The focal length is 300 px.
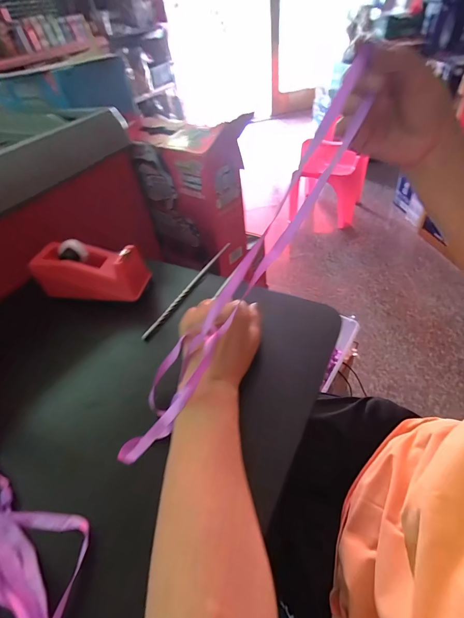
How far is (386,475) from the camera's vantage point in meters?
0.354

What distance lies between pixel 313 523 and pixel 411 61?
21.35 inches

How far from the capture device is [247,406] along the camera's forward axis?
40.7 cm

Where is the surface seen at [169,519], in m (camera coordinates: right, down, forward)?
(-0.041, 0.137, 0.197)

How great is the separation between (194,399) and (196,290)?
8.51 inches

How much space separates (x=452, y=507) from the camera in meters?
0.221

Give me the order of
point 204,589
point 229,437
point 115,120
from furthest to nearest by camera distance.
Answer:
point 115,120, point 229,437, point 204,589

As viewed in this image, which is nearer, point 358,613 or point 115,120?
point 358,613

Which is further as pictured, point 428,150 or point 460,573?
point 428,150

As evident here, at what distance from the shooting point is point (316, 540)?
41.8cm

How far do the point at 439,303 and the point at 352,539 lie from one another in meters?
1.422

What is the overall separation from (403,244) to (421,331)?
2.420 ft

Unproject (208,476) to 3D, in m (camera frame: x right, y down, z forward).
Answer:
(-0.017, 0.127, 0.228)

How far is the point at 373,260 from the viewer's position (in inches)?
67.41

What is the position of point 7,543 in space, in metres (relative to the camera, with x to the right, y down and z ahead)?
(-0.183, 0.191, 0.246)

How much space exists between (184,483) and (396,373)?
1.170 metres

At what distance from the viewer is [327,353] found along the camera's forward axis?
39.1 cm

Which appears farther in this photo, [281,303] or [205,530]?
[281,303]

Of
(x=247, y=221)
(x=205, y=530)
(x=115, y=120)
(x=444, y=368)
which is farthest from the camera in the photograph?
(x=247, y=221)

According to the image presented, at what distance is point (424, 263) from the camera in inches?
65.87

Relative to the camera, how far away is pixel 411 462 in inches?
14.27

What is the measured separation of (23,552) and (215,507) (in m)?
0.169

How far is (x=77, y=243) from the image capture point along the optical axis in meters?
0.432
